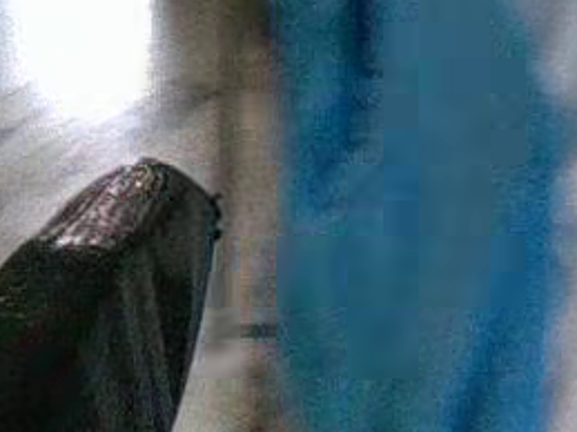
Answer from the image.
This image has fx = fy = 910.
Input: I'd like the distance from the camera to pixel (96, 190). Measure in centimeters.
Output: 9.6 cm
Input: What's the distance to pixel (139, 424) from the camera position in centimeters?
Output: 8.5 cm
Input: What is the depth value of pixel (103, 266) in centimeters?
Output: 7.8 cm
Input: What distance separates pixel (83, 317) from pixel (103, 266) in centimeters?
Output: 0.7 cm
Input: Work out how far pixel (128, 281) is from pixel (139, 424). Measure in centimeters.
Output: 1.4 cm
Input: how far away is pixel (83, 317) from the camera in this shot
Measure in centimeters.
Output: 7.3 cm
